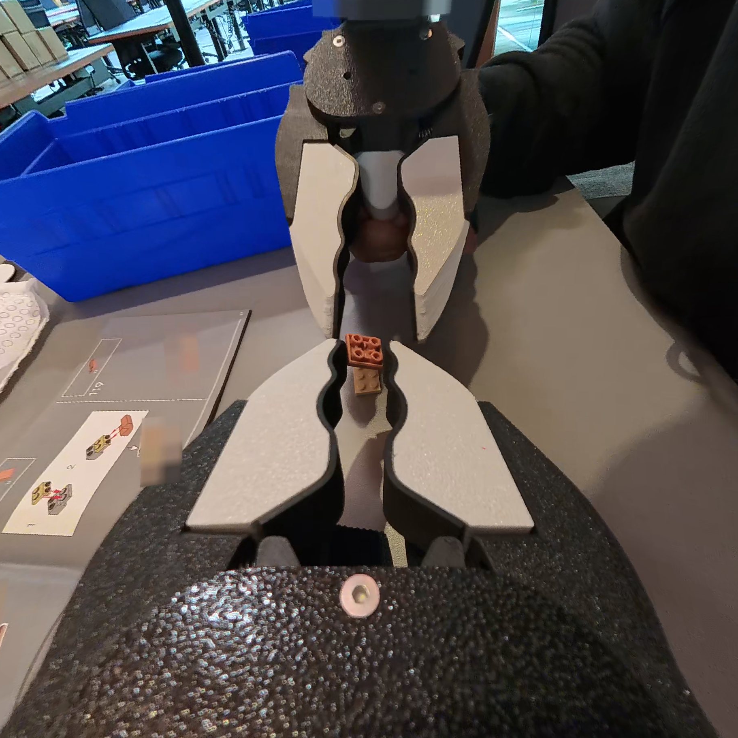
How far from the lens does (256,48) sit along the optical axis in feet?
2.30

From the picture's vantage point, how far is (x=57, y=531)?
0.16 metres

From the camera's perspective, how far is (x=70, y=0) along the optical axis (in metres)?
4.16

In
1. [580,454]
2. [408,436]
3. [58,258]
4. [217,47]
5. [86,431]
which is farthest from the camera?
[217,47]

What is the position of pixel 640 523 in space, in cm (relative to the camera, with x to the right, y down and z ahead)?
(12.1, 6.9, 14.7)

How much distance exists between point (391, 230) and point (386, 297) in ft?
0.21

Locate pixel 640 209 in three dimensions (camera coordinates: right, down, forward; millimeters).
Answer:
(191, -113, 235)

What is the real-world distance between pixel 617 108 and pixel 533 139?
72 mm

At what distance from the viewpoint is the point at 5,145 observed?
284 mm

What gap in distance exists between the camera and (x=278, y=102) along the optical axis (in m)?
0.37

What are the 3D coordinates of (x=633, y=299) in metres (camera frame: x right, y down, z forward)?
(0.179, -0.047, 0.225)

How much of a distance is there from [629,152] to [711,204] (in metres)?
0.17

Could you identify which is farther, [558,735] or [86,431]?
[86,431]

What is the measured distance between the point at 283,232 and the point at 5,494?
0.26 meters

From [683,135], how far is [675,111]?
41 mm

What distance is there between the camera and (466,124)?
14.8 centimetres

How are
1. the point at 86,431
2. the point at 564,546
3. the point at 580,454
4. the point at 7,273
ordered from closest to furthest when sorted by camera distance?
the point at 564,546 → the point at 580,454 → the point at 86,431 → the point at 7,273

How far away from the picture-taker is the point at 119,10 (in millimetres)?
3269

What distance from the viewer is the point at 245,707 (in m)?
0.04

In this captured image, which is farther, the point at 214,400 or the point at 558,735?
the point at 214,400

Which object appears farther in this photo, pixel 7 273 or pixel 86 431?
pixel 7 273

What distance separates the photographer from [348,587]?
1.97 inches

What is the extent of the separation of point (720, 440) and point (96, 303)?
455 millimetres
